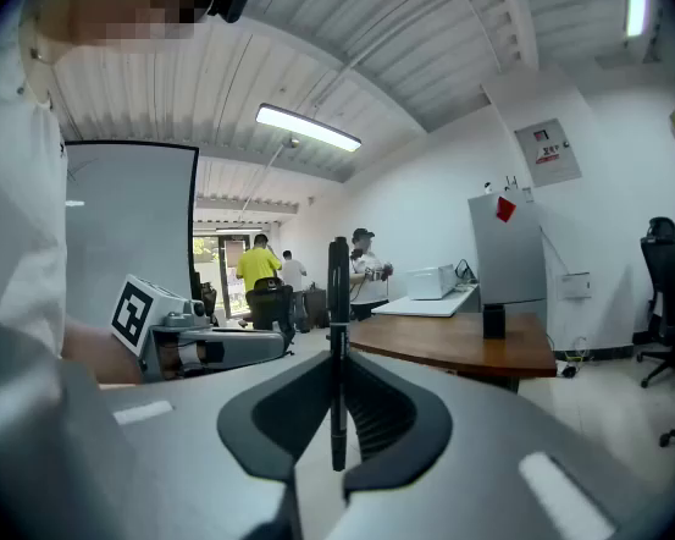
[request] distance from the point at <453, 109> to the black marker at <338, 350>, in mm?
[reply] 2910 mm
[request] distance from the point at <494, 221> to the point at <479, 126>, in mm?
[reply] 1377 mm
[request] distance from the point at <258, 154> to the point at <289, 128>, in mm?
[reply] 1070 mm
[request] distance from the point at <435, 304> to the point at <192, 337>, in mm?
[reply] 1378 mm
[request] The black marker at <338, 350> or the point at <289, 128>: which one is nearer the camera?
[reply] The black marker at <338, 350>
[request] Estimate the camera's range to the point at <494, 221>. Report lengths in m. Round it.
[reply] 1.10 m
